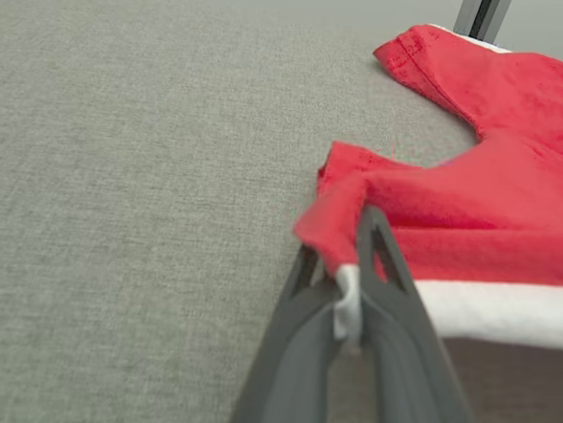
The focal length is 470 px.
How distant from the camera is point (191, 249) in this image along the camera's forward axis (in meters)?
0.181

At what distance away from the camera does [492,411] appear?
14.8 centimetres

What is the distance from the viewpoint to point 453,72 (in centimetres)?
28.3

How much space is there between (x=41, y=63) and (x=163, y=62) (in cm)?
6.2

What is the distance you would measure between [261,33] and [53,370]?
10.22 inches

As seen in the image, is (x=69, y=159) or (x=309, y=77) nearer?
(x=69, y=159)

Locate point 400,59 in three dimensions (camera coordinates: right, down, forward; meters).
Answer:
(0.078, -0.100, 0.296)

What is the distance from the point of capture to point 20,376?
148 mm

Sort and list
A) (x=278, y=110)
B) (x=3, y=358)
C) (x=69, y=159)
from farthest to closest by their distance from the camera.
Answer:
1. (x=278, y=110)
2. (x=69, y=159)
3. (x=3, y=358)

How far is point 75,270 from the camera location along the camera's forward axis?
0.172 meters

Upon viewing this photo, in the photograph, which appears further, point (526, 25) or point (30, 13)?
point (526, 25)

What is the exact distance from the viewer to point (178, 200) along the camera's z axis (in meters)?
0.198

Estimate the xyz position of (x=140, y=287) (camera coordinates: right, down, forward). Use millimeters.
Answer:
(-47, 26, 169)

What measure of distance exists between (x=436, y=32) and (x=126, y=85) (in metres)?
0.197

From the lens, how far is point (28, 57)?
272 mm

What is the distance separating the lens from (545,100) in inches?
10.31

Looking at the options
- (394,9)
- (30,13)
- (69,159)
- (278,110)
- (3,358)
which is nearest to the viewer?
(3,358)

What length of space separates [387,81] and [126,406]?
23.4cm

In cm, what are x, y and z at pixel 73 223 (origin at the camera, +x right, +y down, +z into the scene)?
(-7.7, 0.4, 18.6)

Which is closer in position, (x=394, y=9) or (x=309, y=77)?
(x=309, y=77)

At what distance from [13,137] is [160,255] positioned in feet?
0.314

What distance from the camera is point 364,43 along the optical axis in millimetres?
339

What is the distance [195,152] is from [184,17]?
0.551ft
